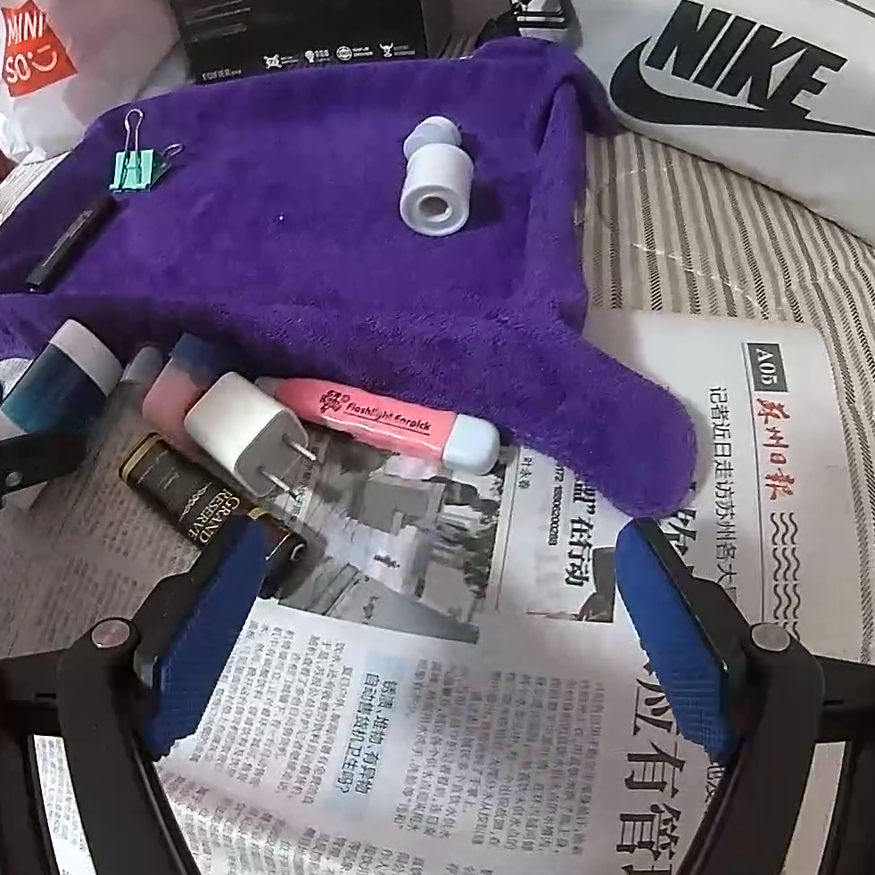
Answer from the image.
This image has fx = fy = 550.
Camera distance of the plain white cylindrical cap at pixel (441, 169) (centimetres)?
Maybe 21.5 cm.
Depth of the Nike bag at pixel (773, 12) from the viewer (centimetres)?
That's 16.7 cm.
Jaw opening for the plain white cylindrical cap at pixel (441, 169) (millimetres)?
Around 27 mm across.
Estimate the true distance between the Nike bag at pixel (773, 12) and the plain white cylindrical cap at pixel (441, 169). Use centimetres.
It comes to 17.1 cm.
